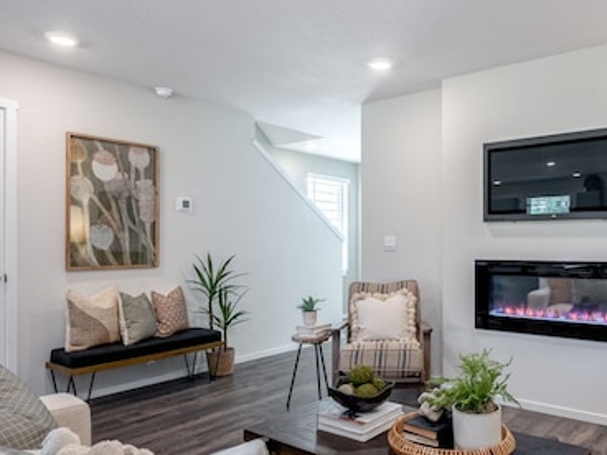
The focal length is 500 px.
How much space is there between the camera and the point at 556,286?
3.19 meters

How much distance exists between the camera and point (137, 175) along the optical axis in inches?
175

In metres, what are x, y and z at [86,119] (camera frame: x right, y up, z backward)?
(-1.61, 0.82, -4.22)

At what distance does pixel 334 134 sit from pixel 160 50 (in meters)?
2.75

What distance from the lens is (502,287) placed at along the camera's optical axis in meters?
3.47

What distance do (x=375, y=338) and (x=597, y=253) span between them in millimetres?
1613

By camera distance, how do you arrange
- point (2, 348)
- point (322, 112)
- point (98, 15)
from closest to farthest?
1. point (98, 15)
2. point (2, 348)
3. point (322, 112)

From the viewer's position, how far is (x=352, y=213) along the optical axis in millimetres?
7900

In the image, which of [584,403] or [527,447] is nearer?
[527,447]

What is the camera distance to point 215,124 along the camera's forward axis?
5.03 m

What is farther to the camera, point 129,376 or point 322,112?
point 322,112

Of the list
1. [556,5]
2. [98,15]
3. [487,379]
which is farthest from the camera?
[98,15]

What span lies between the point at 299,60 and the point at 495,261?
203cm

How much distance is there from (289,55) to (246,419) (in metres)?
2.50

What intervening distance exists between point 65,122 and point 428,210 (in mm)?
2853

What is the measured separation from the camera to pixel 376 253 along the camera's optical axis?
448 cm

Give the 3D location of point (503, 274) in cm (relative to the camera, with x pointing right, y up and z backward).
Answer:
(147, -34, -345)

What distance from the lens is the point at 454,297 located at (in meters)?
3.73

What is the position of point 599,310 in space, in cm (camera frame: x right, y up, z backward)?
(194, -54, -298)

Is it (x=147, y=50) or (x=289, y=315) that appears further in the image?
(x=289, y=315)

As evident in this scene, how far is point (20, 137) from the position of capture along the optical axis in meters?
3.91

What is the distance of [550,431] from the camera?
9.33 ft

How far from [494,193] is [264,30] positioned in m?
1.91
